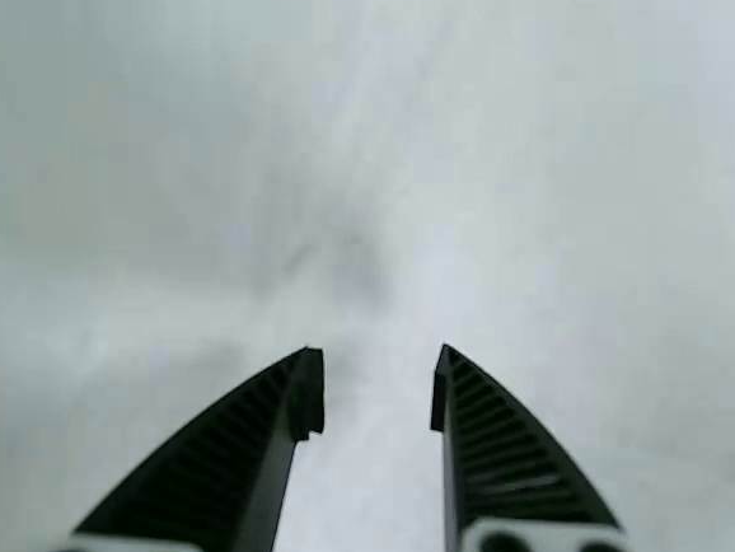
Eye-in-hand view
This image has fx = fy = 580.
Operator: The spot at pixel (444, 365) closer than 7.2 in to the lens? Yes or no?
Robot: yes
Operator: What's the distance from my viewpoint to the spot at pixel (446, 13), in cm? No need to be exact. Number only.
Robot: 12
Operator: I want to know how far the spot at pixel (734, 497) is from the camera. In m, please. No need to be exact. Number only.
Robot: 0.15
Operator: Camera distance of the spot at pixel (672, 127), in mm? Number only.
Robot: 129
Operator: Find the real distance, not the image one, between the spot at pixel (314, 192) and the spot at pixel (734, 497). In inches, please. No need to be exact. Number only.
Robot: 5
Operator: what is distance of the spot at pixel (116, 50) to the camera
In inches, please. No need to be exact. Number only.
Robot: 5
